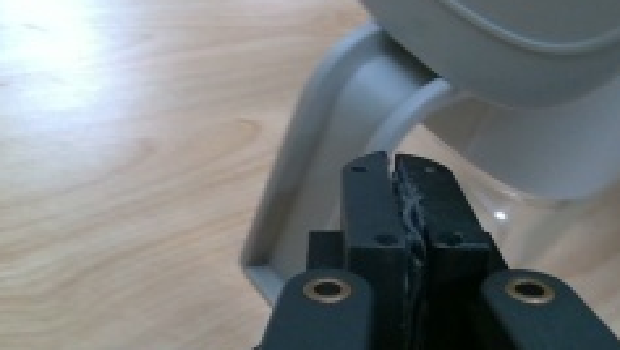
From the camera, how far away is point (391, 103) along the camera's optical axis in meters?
0.116

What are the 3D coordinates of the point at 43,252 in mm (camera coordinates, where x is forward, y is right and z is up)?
(162, -75, -22)

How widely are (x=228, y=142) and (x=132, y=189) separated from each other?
4.1cm

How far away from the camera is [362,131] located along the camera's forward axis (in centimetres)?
12.2

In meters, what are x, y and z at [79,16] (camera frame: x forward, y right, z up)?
(0.242, -0.095, 0.066)

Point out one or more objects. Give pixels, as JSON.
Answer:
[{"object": "jar", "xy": [589, 137]}]

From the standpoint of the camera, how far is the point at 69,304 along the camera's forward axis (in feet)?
0.502

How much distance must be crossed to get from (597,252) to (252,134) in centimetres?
14.4

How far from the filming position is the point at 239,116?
22.4 cm

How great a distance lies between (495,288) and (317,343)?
2.6 centimetres

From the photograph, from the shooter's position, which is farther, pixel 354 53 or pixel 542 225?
pixel 542 225

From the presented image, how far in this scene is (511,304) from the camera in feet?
0.227

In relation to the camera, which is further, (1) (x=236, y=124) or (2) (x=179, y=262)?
(1) (x=236, y=124)

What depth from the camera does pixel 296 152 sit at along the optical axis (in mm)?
135

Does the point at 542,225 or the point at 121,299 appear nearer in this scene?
the point at 121,299

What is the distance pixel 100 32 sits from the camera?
9.36 inches

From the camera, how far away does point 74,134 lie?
19.5 cm

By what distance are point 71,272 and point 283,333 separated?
11.4 centimetres
